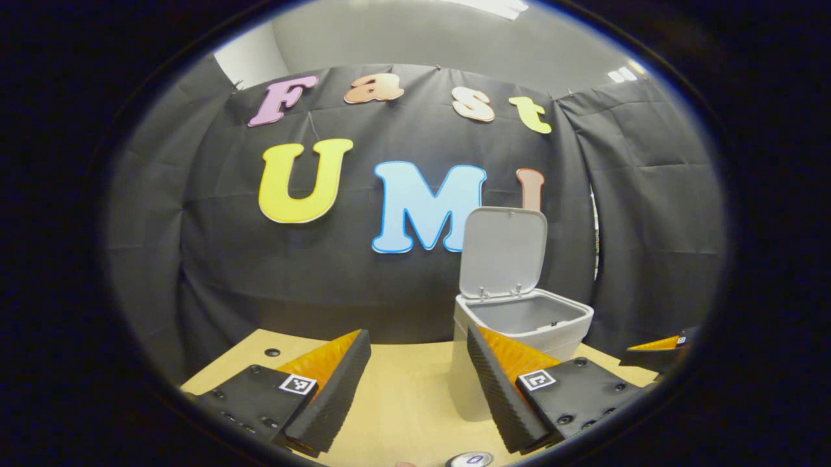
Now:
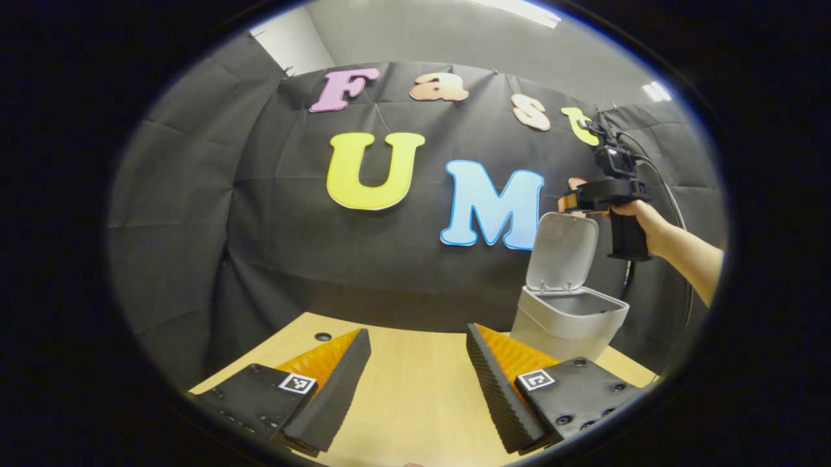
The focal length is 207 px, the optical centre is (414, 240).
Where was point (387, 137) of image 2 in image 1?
[315, 146]
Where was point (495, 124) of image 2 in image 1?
[431, 120]
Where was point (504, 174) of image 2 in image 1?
[440, 172]
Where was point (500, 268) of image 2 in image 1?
[444, 274]
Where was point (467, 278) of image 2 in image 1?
[409, 286]
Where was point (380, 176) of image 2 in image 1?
[308, 187]
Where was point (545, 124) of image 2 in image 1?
[489, 115]
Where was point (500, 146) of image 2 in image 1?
[437, 142]
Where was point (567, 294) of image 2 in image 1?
[516, 299]
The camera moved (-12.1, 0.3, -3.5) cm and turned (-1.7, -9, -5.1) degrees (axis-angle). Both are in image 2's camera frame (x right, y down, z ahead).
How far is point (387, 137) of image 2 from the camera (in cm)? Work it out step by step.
Same point in image 1: (315, 146)
Lens distortion: too large to triangulate
Depth ~ 70.6 cm
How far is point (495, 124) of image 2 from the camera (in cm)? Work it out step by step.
Same point in image 1: (431, 120)
Lens distortion: too large to triangulate
Depth ~ 73.2 cm
